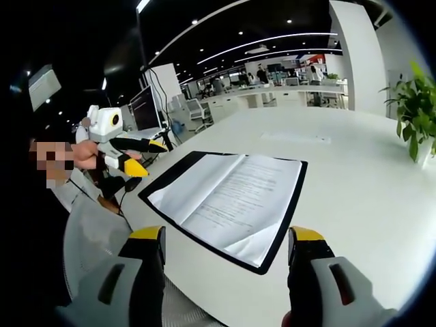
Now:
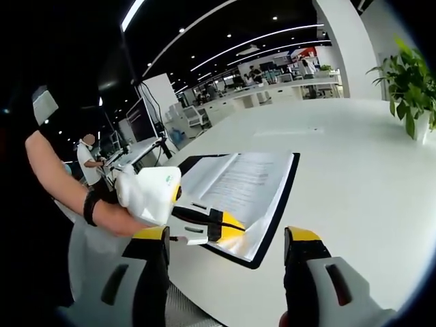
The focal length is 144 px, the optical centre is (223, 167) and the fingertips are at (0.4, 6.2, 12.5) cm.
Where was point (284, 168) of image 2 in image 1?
[292, 177]
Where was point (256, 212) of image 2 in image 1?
[264, 217]
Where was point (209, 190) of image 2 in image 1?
[215, 190]
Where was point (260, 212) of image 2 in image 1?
[269, 218]
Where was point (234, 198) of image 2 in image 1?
[242, 201]
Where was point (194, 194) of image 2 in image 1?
[198, 192]
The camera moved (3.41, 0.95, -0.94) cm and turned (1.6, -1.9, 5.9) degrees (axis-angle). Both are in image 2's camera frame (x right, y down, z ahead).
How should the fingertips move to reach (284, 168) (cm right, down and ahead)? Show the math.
Match in image 1: (292, 177)
Lens distortion: too large to triangulate
Estimated depth ≈ 32.9 cm
Right of the camera ≈ 14.6 cm
Down from the camera ≈ 0.5 cm
From the fingertips = (right, down, depth) - fingertips = (14.6, 0.5, 32.9) - (0.4, 6.2, 12.5) = (14.2, -5.7, 20.4) cm
Between the fingers? no
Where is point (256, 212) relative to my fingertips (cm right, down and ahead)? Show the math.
Match in image 1: (264, 217)
Lens distortion: too large to triangulate
Estimated depth ≈ 25.1 cm
Right of the camera ≈ 5.9 cm
Down from the camera ≈ 8.2 cm
From the fingertips = (right, down, depth) - fingertips = (5.9, 8.2, 25.1) - (0.4, 6.2, 12.5) = (5.5, 2.0, 12.6) cm
Between the fingers? no
